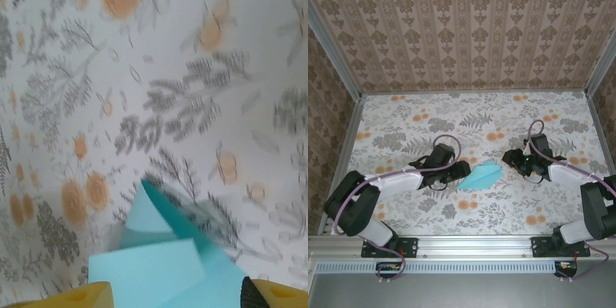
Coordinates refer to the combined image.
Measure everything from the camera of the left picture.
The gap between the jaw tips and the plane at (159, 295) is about nine centimetres.
